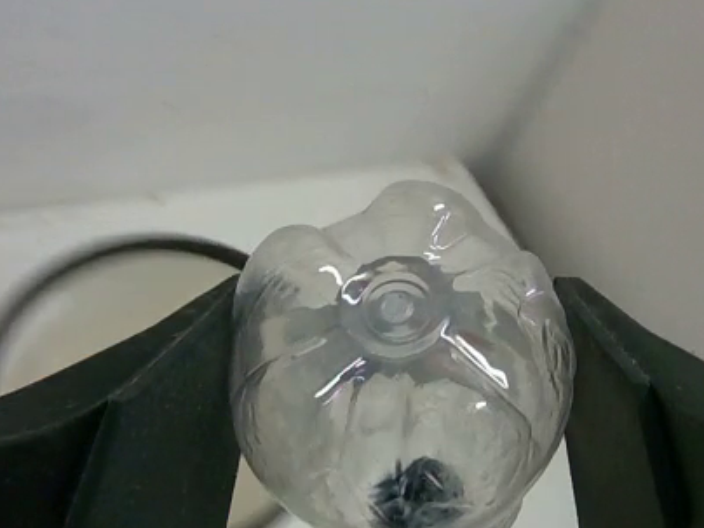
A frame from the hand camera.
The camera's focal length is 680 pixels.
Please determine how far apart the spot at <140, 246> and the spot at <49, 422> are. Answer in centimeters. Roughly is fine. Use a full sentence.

As the crow flies, the spot at <140, 246> to the spot at <49, 422> is 38 cm.

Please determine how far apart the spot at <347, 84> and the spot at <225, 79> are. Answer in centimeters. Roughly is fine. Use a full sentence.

As the crow flies, the spot at <347, 84> to the spot at <225, 79> is 14 cm.

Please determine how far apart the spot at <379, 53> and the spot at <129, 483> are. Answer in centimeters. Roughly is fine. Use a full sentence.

As the crow flies, the spot at <379, 53> to the spot at <129, 483> is 68 cm.

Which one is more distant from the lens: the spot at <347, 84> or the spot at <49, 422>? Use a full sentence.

In terms of distance to the camera, between the spot at <347, 84> and the spot at <49, 422> the larger belongs to the spot at <347, 84>.

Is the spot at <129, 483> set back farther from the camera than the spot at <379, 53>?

No.

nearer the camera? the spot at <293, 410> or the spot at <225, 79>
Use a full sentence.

Of the spot at <293, 410> and the spot at <225, 79>, the shallower in depth is the spot at <293, 410>.

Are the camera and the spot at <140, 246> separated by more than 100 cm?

No.

